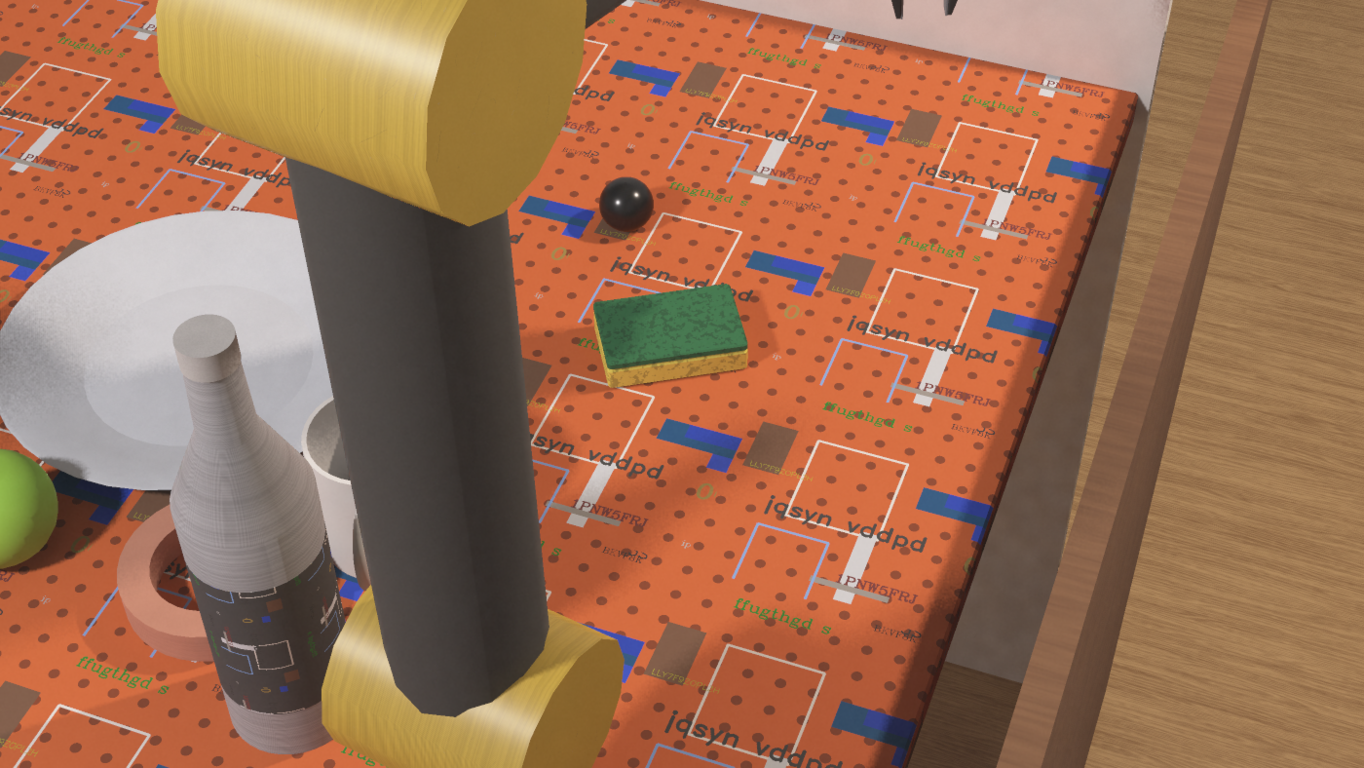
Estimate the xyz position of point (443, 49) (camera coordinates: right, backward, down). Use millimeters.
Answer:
(-75, -641, -106)

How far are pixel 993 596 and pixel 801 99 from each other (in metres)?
0.69

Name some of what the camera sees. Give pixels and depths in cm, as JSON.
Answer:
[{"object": "plate", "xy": [119, 353], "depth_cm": 139.2}, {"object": "ball", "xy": [625, 204], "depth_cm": 145.2}]

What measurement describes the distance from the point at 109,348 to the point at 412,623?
23.09 inches

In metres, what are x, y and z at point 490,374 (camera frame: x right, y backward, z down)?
(-0.075, -0.794, -0.004)

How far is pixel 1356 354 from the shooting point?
2.49 metres

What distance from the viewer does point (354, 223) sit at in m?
0.72

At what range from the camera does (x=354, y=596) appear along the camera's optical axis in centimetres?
124.8

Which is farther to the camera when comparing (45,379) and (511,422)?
(45,379)

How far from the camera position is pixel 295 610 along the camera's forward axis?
1.08 m

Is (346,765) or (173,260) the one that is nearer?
(346,765)

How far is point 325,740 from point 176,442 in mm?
265

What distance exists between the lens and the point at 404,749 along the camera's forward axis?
958mm

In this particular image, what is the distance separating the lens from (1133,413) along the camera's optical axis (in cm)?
112.6

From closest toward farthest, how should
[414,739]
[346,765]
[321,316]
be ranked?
[321,316] < [414,739] < [346,765]

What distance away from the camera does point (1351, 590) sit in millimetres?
2237

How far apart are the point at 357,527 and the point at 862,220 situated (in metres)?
0.49

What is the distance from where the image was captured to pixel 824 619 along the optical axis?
1233 mm
